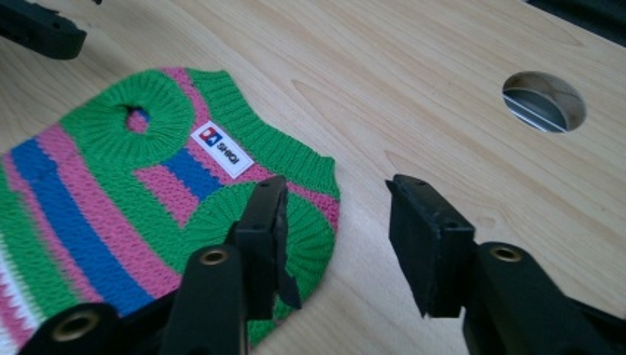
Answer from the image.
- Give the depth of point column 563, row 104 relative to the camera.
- Roughly 0.203 metres
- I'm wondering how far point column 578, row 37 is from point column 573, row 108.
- Roughly 0.069 metres
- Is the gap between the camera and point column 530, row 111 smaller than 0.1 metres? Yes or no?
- No
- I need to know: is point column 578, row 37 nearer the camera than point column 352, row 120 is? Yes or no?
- No
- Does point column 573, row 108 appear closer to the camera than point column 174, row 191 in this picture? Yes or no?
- No
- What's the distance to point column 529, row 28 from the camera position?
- Roughly 0.234 metres
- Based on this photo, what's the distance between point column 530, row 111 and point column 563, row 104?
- Roughly 0.023 metres
